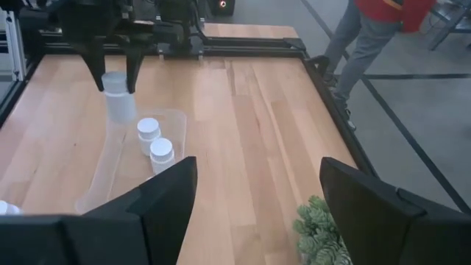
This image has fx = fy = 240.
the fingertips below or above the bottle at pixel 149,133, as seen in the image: Below
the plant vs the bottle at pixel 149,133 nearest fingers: The plant
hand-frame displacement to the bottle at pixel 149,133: Left 158 mm, down 90 mm and forward 284 mm
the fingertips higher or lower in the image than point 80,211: Higher
